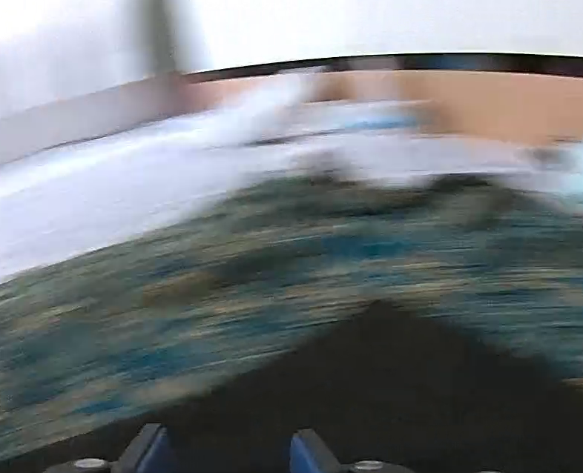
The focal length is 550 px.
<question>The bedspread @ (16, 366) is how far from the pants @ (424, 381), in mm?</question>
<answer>307 mm.</answer>
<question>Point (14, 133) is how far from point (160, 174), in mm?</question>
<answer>894 mm.</answer>
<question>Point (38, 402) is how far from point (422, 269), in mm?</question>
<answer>300 mm.</answer>
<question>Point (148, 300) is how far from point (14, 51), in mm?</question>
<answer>1384 mm.</answer>
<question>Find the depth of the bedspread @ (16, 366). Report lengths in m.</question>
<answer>0.390 m.</answer>
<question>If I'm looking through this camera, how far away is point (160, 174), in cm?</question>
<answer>91.0 cm.</answer>
